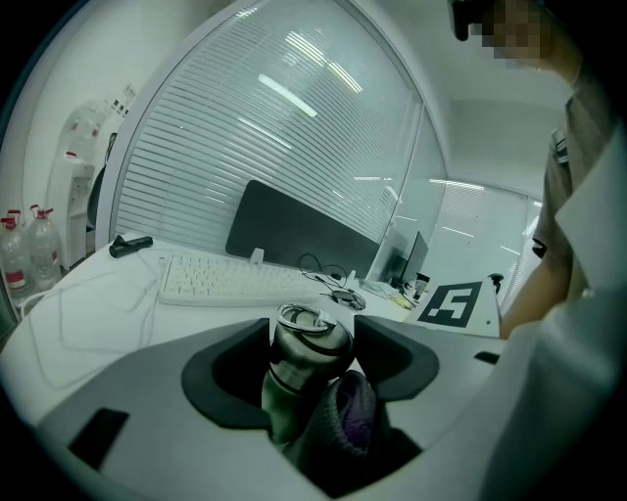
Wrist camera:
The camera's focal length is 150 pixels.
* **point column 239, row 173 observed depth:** 39.8 cm
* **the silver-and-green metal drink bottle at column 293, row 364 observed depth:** 8.3 cm
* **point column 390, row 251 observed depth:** 108.5 cm
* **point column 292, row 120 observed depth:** 41.9 cm
